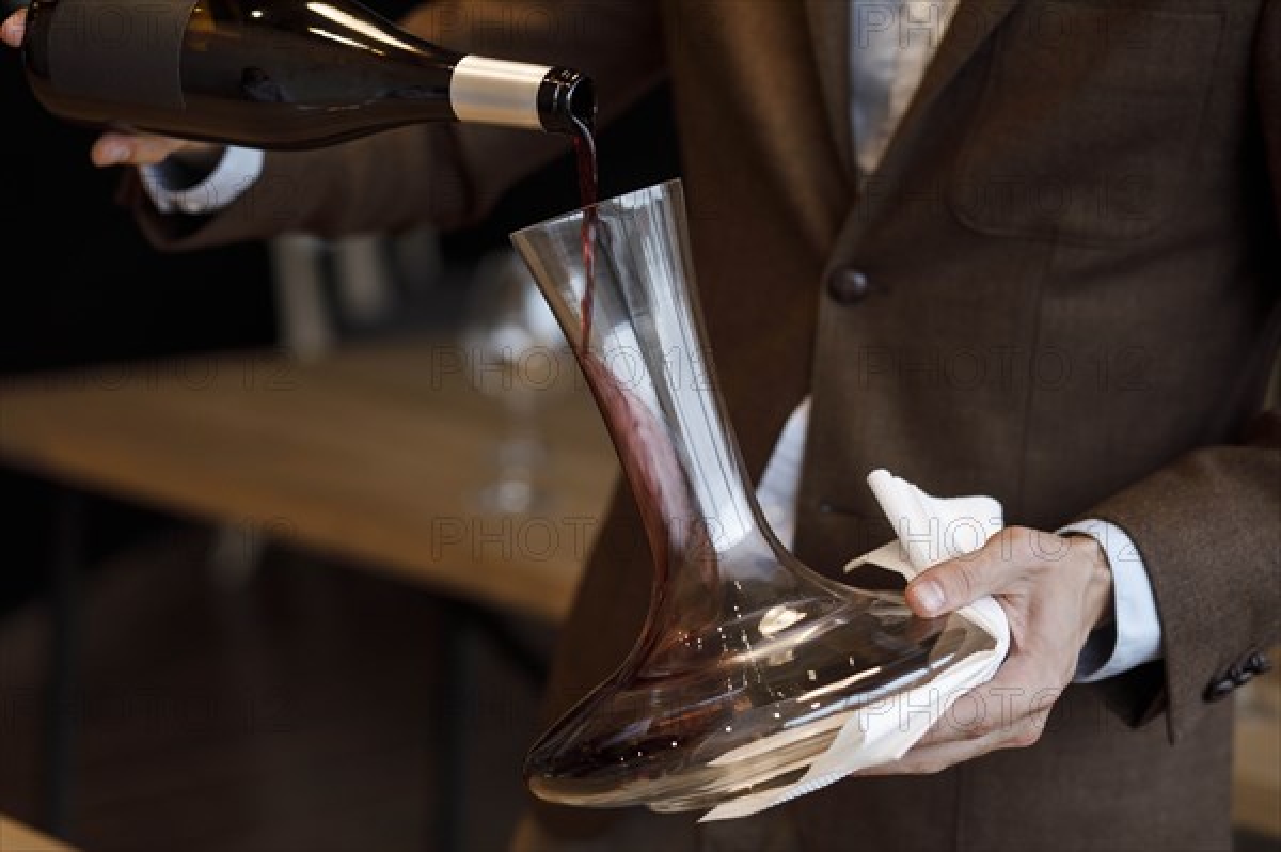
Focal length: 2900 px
camera range to the white cloth napkin at [927, 701]: 1.12 m
depth diff the blurred wine glass at [515, 379] - the glass decanter at [709, 549]: 1.42 m
estimated 3D distance, the white cloth napkin at [927, 701] to the white shirt cuff at [1126, 609]: 0.16 m
nearer of the white shirt cuff at [1126, 609] and point [366, 688]: the white shirt cuff at [1126, 609]
depth of point [1117, 680]: 1.30 m
farther-by point [449, 524] vs point [748, 532]: 1.19 m
